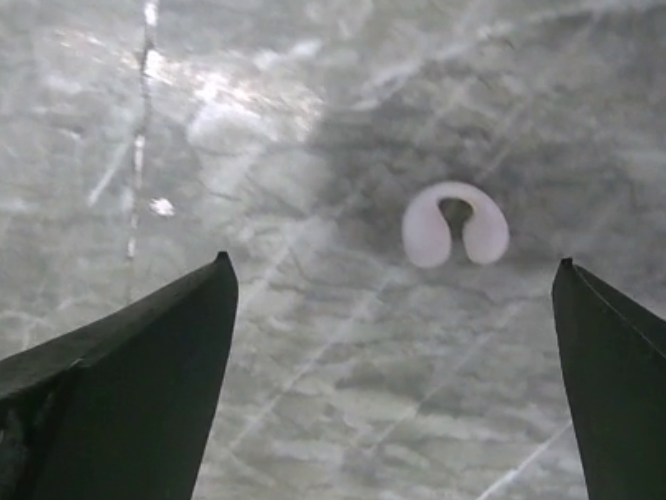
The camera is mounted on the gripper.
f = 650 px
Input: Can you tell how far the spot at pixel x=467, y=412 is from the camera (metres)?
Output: 0.206 m
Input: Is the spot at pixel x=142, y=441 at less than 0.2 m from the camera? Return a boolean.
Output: true
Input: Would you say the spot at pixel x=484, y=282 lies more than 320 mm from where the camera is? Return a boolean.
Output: false
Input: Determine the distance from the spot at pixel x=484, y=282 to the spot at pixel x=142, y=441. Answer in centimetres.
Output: 10.7 cm
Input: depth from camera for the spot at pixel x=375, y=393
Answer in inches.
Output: 8.3 in
